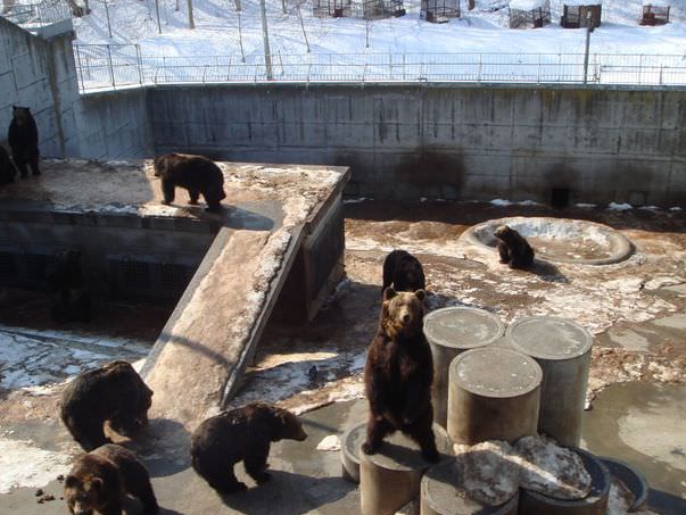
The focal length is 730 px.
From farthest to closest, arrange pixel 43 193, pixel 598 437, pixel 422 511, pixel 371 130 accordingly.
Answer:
pixel 371 130
pixel 43 193
pixel 598 437
pixel 422 511

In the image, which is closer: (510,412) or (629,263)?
(510,412)

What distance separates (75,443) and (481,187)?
15.6 metres

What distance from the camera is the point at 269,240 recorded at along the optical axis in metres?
12.0

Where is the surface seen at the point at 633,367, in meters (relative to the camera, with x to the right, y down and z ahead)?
(4.44, 1.69, 11.19)

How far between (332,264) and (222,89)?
416 inches

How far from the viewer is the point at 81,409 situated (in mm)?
8123

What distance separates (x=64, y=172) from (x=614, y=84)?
14.3 meters

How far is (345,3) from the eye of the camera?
39.9 meters

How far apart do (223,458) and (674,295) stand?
1049 cm

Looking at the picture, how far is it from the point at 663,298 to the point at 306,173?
7386 millimetres

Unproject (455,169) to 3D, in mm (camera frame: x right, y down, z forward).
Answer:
(3366, -2619, 21817)

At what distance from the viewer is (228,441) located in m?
7.34

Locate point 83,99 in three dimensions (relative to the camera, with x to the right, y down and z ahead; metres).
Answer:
(-7.15, -4.36, 20.03)

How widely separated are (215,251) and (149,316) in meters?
2.54

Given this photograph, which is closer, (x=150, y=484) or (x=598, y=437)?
(x=150, y=484)

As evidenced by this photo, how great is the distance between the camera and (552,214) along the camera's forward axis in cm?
2061

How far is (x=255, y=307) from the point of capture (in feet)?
35.2

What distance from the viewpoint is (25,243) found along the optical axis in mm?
13978

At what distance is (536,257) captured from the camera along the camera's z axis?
16.6 m

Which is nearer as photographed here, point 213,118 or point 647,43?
point 213,118

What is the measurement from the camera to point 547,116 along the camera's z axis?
20566mm

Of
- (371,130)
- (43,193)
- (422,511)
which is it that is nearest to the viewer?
(422,511)
